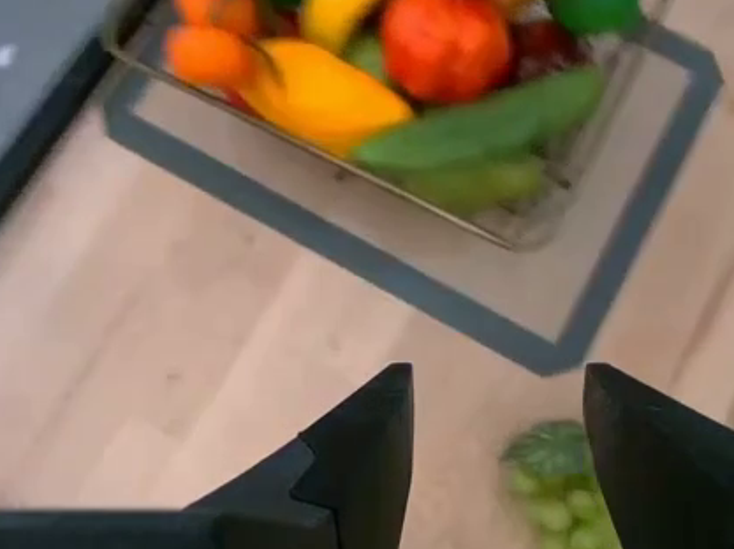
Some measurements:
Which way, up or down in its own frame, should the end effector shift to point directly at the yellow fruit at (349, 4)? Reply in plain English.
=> In the gripper's own frame, pointing straight at the yellow fruit at (349, 4) requires the gripper to move up.
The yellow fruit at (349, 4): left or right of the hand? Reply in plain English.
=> In this image, the yellow fruit at (349, 4) sits on the gripper's left.
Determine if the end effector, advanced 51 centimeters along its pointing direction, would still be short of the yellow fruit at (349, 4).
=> No
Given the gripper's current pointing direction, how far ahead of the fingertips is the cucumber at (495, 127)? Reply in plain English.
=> The forward distance from the fingertips along the gripper's pointing direction to the cucumber at (495, 127) is 24.7 centimeters.
